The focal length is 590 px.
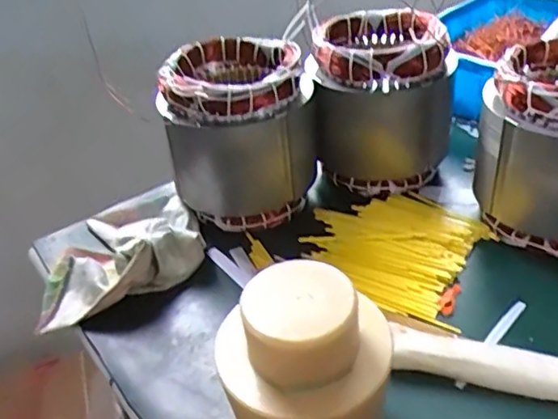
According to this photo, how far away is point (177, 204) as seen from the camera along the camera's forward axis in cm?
64.8

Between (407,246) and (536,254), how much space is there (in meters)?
0.118

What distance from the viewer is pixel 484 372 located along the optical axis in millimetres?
423

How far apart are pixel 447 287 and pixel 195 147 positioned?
27.6 cm

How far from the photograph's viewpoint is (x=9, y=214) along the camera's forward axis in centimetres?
85.8

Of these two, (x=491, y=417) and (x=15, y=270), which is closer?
(x=491, y=417)

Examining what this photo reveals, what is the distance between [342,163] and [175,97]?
19.6 centimetres

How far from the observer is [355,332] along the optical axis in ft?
1.155

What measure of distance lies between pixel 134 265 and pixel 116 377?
10.1 cm

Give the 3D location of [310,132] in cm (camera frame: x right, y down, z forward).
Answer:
(3.2, -8.0, 60.7)

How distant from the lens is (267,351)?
1.123ft

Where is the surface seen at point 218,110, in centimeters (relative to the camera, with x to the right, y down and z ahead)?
(-5.6, -9.3, 55.1)

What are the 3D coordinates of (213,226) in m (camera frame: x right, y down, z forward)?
(-0.070, 0.019, 0.629)

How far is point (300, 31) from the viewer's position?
62.1 centimetres

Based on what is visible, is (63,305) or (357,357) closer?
(357,357)

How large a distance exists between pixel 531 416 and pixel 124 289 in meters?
0.349

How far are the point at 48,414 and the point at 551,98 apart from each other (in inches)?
33.62

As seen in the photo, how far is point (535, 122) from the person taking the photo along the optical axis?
1.608 feet

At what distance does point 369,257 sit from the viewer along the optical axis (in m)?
0.545

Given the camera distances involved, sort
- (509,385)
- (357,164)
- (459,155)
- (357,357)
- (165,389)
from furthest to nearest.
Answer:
(459,155)
(357,164)
(165,389)
(509,385)
(357,357)

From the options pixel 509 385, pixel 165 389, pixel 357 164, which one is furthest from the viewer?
pixel 357 164

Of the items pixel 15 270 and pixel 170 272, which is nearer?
pixel 170 272

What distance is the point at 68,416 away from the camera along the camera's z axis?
930 millimetres
